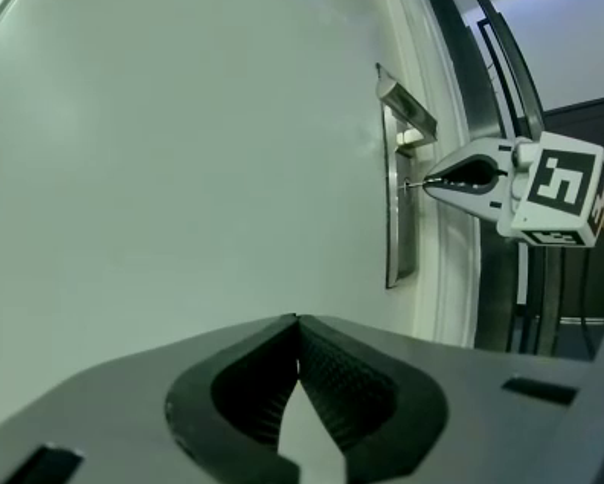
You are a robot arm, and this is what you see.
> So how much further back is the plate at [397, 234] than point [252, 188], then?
Approx. 0.108 meters.
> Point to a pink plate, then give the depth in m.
No pink plate in this image.
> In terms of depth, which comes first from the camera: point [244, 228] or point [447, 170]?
Point [244, 228].
